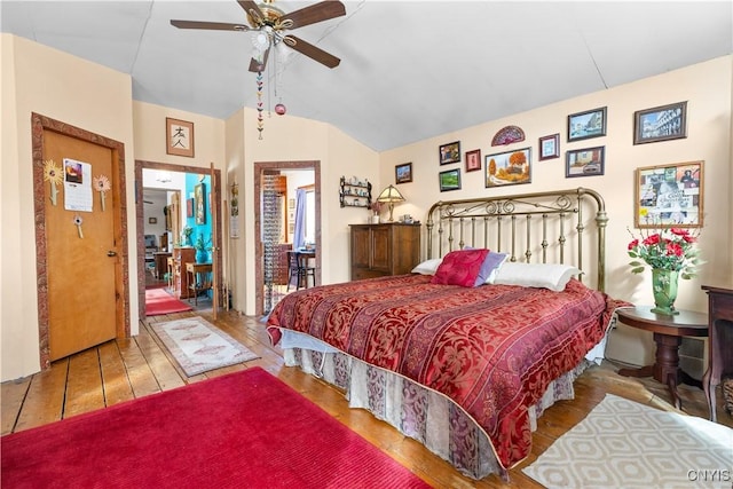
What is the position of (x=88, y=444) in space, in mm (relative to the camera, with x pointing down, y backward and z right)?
(1007, -1637, -1396)

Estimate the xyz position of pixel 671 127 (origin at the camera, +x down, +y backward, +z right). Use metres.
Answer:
(-0.87, -2.44, 2.28)

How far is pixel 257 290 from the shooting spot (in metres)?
4.26

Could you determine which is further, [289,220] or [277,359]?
[289,220]

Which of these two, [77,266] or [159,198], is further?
[159,198]

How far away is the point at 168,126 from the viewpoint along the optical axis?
13.6 feet

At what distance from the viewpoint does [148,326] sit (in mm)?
3809

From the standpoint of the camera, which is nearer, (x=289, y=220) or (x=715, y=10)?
(x=715, y=10)

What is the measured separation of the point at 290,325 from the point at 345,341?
0.62m

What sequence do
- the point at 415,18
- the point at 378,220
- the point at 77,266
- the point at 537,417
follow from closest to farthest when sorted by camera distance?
the point at 537,417
the point at 415,18
the point at 77,266
the point at 378,220

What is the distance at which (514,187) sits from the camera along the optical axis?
11.0ft

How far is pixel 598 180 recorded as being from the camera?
2.80 metres

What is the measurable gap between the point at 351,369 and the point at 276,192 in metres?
3.54

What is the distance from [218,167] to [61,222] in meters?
2.07

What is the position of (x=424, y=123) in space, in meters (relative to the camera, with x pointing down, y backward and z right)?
(-1.42, -3.82, 0.68)

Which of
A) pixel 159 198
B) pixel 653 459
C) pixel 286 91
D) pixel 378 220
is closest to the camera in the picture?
pixel 653 459

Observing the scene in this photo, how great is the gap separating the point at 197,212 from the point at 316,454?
5372 millimetres

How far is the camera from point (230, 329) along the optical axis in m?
3.68

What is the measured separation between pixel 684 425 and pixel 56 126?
485 centimetres

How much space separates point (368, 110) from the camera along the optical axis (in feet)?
12.7

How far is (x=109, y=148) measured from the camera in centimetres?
326

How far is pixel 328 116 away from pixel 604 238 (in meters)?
3.26

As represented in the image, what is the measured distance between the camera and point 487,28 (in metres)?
2.45
